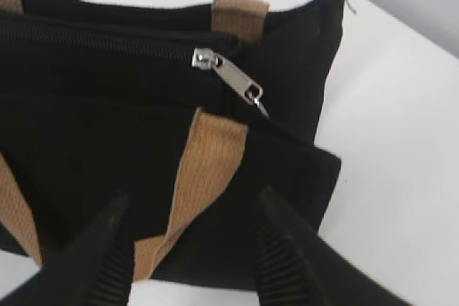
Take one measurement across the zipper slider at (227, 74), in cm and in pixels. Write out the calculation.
Physical size ≈ 3.5 cm
Edge pixels: (194, 51), (261, 97)
Size in pixels = √((261 - 194)² + (97 - 51)²) = 81 px
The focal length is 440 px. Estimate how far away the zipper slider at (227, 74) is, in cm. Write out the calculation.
Depth = focal length × physical size / size in pixels = 440 × 3.5 / 81 = 19.0 cm
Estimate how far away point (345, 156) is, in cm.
37.2
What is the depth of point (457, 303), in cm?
32.2
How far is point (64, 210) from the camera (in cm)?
24.4
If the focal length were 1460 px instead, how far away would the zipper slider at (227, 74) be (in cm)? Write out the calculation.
Depth = focal length × physical size / size in pixels = 1460 × 3.5 / 81 = 63.1 cm
